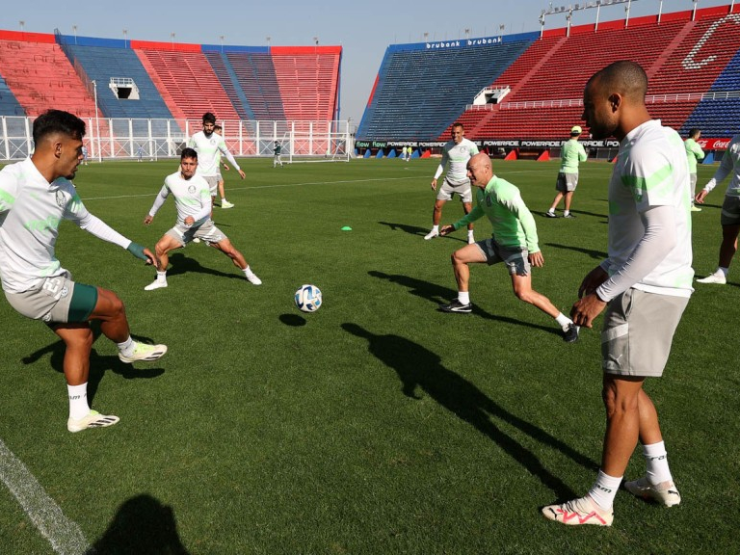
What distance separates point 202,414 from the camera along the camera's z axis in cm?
412

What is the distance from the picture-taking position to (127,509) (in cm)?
306

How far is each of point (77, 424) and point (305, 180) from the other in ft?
71.7

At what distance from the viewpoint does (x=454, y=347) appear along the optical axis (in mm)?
5674

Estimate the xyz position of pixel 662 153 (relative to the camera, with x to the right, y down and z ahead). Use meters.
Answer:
(1.35, -0.58, 2.69)

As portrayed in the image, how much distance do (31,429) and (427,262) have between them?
22.3 feet

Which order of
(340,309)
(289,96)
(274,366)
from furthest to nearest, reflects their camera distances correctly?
(289,96) → (340,309) → (274,366)

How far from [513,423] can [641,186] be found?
2161mm

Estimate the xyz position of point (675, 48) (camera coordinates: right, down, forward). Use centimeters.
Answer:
(2804, -2113, 5334)

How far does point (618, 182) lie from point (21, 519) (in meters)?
3.68

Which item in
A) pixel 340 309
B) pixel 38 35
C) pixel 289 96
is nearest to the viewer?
pixel 340 309

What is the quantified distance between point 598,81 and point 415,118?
200 feet

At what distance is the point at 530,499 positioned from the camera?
336 centimetres

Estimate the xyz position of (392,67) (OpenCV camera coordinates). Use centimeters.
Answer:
(279, -2703, 7133)

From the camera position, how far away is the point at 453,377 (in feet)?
16.3

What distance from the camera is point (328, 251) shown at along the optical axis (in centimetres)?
1010

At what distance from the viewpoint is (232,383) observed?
4664 millimetres

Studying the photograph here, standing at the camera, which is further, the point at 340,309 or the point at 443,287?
the point at 443,287

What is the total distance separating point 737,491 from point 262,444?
2955mm

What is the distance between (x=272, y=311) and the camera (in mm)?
6620

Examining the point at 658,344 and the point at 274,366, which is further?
the point at 274,366

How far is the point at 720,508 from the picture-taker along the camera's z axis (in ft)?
11.0

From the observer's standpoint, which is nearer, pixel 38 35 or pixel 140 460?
pixel 140 460
